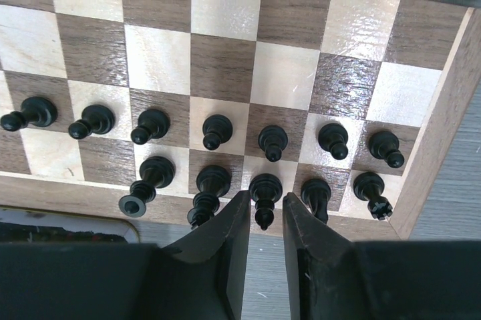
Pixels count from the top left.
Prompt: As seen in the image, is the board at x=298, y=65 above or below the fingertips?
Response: above

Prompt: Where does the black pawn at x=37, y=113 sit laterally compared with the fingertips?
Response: left 11.3 centimeters

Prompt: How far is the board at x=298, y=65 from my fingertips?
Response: around 6.8 centimeters

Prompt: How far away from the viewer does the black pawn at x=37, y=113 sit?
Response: around 14.2 centimeters

